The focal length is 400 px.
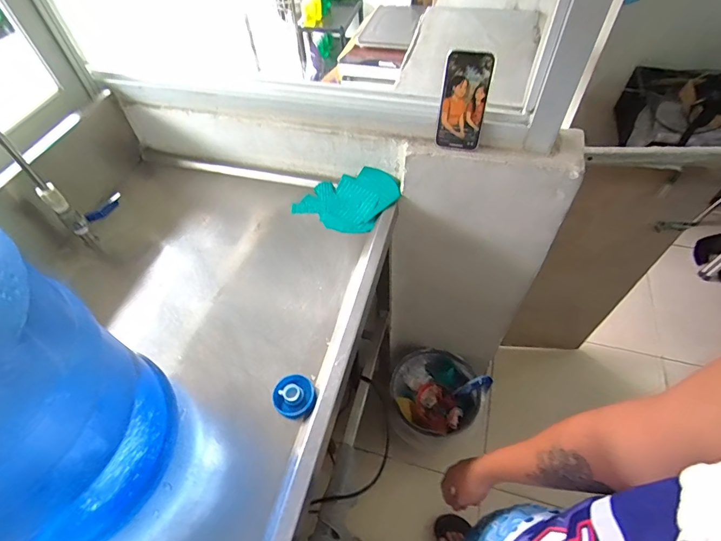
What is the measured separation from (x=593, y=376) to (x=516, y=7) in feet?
3.827

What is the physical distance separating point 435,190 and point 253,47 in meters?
2.390

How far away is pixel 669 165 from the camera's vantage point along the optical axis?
0.765 metres

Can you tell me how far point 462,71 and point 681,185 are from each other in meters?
0.541

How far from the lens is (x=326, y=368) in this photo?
22.68 inches

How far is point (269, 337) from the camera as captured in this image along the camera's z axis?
2.001 ft

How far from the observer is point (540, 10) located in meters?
1.068

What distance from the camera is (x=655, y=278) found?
1369 mm

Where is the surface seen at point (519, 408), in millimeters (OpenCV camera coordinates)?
(561, 485, 1396)

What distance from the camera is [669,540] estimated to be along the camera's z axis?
0.222 meters

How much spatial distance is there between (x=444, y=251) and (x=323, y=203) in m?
0.283

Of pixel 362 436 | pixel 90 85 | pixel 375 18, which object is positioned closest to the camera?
pixel 90 85

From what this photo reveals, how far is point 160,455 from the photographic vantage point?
1.671 feet

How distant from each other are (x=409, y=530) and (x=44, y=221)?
1.175m

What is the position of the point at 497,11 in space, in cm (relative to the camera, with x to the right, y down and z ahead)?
(38.3, -72.4, 110.8)

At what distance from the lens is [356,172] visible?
77.5 cm

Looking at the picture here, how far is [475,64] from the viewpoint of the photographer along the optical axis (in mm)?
589

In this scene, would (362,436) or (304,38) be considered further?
(304,38)

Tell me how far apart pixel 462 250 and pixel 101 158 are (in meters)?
0.789

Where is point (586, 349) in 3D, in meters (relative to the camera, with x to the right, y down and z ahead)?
(0.788, 0.274, 1.383)

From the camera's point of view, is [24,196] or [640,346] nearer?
[24,196]

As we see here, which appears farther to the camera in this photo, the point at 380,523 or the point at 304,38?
the point at 304,38

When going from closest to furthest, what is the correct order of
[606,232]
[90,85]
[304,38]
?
[90,85] → [606,232] → [304,38]
